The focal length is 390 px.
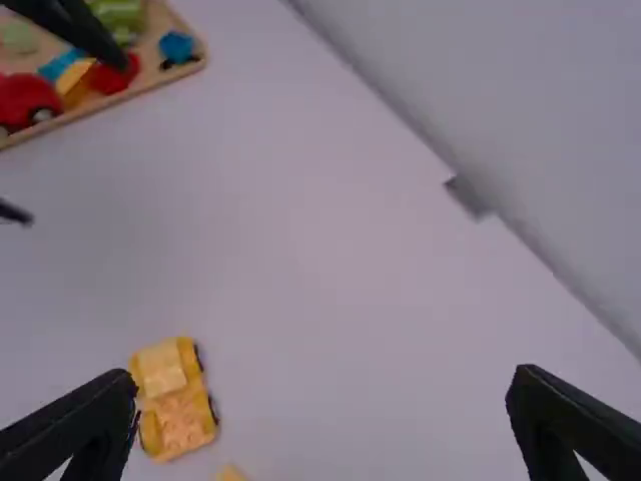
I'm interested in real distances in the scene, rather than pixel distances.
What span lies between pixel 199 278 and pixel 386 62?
0.387 m

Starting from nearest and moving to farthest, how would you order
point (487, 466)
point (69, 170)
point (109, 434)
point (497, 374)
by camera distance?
point (109, 434)
point (487, 466)
point (497, 374)
point (69, 170)

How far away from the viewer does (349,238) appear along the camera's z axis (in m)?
0.451

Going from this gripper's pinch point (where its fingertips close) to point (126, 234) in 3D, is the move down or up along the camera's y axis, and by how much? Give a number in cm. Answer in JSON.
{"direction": "up", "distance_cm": 4.6}

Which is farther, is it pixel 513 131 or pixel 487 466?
pixel 513 131

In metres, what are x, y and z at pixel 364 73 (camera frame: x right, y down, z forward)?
(0.063, -0.257, 0.587)

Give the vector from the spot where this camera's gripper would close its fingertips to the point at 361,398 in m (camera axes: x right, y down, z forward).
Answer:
(0.037, 0.111, 0.280)

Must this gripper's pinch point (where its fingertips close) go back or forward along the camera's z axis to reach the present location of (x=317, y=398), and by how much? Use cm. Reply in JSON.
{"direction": "forward", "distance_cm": 27.5}

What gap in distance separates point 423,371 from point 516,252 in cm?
19.8

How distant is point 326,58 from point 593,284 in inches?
18.39

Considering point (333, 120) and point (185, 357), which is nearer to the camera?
point (185, 357)

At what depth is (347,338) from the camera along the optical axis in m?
0.399

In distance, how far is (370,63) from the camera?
57.1 cm

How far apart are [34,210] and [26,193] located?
2.5 cm

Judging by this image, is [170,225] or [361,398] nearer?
[361,398]

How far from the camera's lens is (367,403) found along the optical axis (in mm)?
374

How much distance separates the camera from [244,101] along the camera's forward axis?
0.521 meters

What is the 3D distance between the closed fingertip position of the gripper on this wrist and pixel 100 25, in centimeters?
21.3

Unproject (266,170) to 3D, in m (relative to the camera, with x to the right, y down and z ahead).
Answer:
(-0.066, -0.090, 0.477)

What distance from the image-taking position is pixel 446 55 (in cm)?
46.5

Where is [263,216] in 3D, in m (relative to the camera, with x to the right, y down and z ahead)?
(-0.066, -0.032, 0.448)

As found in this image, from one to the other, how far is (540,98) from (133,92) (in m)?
0.475

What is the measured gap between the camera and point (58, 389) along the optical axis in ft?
1.126

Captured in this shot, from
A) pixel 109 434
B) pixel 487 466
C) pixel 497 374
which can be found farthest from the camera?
pixel 497 374

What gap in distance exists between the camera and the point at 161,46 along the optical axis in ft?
1.663

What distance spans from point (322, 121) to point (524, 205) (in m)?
0.279

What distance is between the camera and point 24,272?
0.384m
